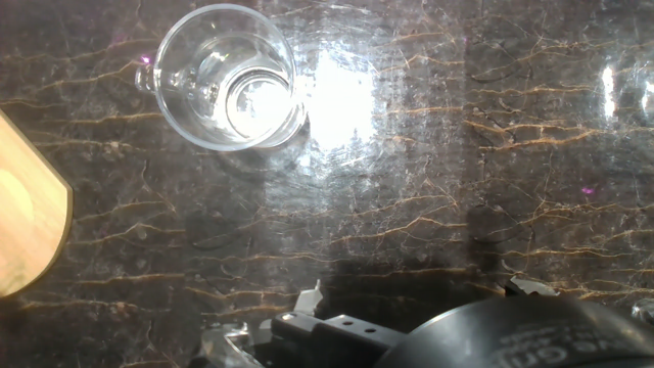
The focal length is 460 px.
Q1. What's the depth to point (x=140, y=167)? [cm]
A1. 42.4 cm.

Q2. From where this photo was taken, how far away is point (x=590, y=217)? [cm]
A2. 42.3 cm.

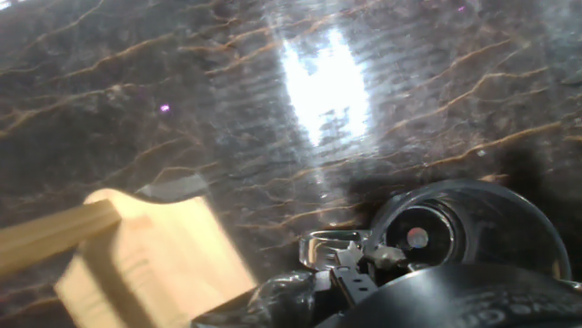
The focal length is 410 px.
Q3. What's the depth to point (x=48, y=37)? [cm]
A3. 33.6 cm.

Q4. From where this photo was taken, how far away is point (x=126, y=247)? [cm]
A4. 34.2 cm.

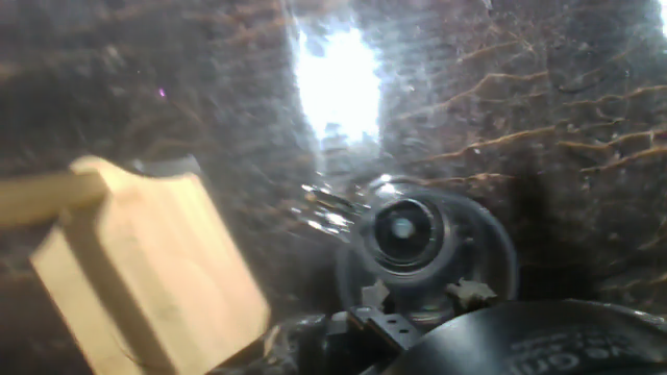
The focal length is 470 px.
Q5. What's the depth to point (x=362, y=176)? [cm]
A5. 36.8 cm.

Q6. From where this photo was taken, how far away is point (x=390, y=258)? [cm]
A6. 37.2 cm.

